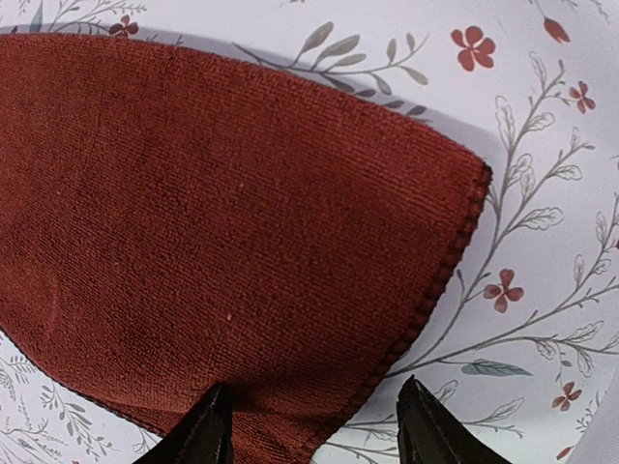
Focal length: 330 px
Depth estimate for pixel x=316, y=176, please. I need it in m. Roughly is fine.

It's roughly 0.09 m from the lens.

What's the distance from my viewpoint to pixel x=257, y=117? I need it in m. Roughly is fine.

Roughly 0.09 m from the viewpoint.

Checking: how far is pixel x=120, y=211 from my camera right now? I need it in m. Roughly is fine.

Its depth is about 0.10 m.

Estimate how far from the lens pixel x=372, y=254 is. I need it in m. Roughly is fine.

0.09 m.

